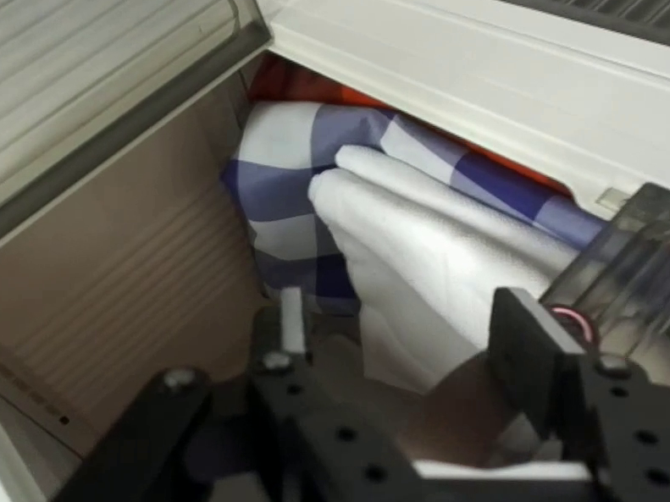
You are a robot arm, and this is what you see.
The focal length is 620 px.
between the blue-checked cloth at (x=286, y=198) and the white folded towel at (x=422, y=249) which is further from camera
the blue-checked cloth
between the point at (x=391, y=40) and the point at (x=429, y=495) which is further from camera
the point at (x=391, y=40)
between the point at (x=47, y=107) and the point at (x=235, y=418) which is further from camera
the point at (x=47, y=107)
